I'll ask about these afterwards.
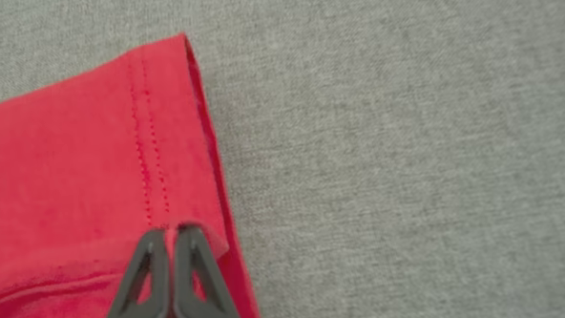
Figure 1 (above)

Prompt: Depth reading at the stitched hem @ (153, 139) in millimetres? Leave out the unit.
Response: 121

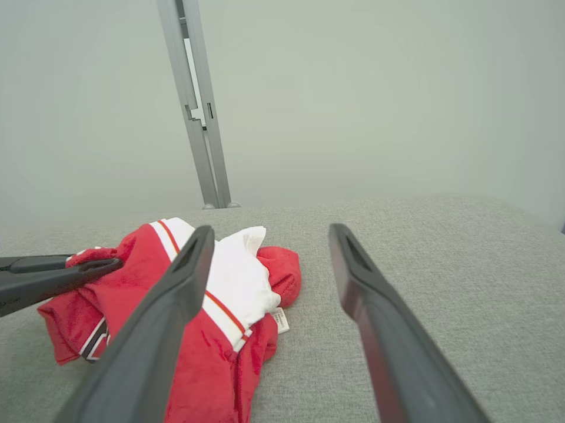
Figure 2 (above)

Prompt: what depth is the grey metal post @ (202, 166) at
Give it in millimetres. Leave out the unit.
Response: 751

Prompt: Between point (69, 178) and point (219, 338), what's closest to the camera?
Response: point (219, 338)

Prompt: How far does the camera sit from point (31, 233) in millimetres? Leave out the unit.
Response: 445

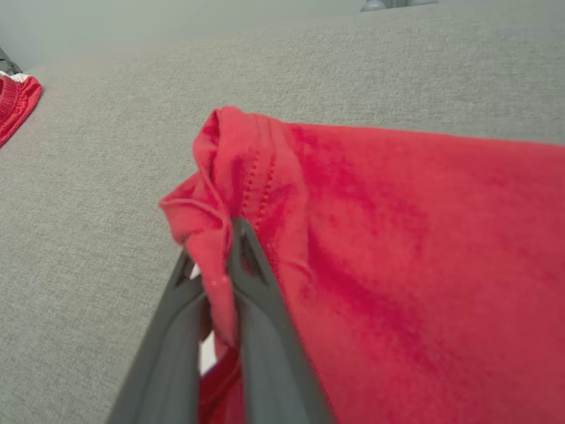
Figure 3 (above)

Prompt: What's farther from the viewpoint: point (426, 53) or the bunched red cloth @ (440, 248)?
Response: point (426, 53)

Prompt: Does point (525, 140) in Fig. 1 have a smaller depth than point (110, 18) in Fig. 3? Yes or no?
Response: yes

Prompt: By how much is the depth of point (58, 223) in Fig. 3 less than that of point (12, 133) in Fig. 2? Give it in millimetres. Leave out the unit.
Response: 458

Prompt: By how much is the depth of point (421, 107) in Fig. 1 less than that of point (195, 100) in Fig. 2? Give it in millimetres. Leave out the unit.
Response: 524

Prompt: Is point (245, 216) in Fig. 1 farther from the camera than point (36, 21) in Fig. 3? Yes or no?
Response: no

